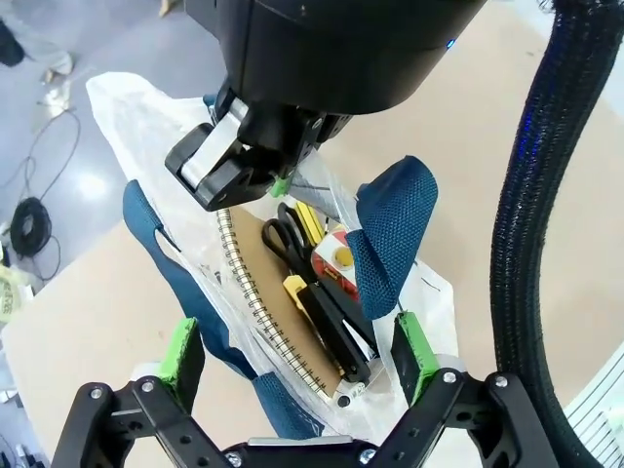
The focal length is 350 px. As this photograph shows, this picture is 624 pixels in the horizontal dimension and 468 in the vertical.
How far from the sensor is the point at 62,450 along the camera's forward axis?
0.06 m

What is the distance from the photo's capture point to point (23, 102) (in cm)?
191.3

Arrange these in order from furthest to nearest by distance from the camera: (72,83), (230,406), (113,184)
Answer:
1. (72,83)
2. (113,184)
3. (230,406)

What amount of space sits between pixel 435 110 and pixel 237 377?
46.1 centimetres

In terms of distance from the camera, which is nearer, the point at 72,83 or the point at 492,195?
the point at 492,195

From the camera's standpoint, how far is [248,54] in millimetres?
76

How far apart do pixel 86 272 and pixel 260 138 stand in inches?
20.24

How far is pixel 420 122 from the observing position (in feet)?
1.55

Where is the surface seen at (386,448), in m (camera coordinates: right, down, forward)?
(0.018, 0.049, 0.071)

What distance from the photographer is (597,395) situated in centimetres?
35.1

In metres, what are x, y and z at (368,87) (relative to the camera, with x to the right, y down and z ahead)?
(0.013, -0.035, 0.076)

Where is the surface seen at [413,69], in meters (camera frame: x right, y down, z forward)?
(0.023, -0.038, 0.071)

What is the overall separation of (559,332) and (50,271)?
2033 mm

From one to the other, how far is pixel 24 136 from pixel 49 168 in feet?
1.76

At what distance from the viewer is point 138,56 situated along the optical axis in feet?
5.88

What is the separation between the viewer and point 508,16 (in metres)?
0.51

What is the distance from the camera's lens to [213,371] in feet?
1.39

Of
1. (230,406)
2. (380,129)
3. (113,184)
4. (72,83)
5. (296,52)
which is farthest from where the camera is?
(72,83)

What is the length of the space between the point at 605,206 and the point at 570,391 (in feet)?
0.92

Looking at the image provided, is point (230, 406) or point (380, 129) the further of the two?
point (380, 129)

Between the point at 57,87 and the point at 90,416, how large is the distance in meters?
2.73

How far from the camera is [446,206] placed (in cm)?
44.0

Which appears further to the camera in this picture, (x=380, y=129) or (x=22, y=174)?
(x=22, y=174)
